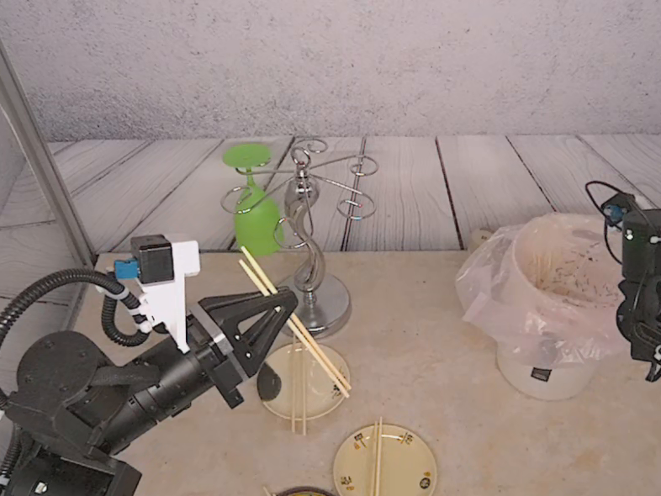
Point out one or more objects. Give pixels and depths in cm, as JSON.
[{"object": "green plastic spoon", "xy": [258, 213], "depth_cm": 103.6}, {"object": "silver metal hook stand", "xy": [307, 162], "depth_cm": 91.0}]
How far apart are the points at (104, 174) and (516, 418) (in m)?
0.827
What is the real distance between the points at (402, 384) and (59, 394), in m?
0.684
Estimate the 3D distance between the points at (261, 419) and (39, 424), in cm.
59.2
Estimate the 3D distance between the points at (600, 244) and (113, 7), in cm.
79.4
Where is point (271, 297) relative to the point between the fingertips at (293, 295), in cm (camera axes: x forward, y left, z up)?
-1.7, 1.7, -0.2
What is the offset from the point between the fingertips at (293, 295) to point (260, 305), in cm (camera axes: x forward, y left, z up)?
-2.2, 2.6, -0.9
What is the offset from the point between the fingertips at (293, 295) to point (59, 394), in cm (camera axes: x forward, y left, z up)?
-13.7, 14.5, -6.8
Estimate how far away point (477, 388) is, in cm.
104.2
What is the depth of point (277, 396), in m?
1.027
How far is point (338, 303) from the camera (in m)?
1.150
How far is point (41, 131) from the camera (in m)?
1.059
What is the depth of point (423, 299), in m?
1.175
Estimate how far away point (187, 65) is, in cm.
98.3
